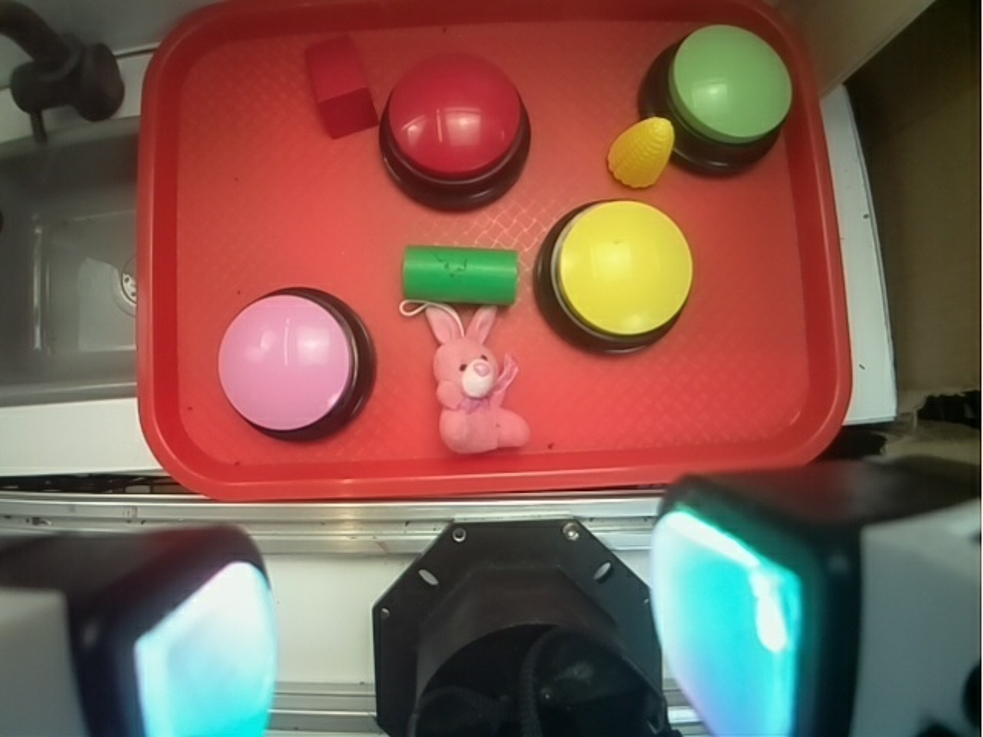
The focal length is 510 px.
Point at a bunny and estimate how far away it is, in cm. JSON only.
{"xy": [473, 386], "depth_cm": 26.6}
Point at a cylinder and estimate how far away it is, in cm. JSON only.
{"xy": [461, 277], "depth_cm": 27.1}
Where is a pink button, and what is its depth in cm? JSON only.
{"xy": [287, 363], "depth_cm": 26.1}
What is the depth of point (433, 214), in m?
0.298
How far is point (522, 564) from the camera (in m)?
0.261
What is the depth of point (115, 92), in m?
0.293
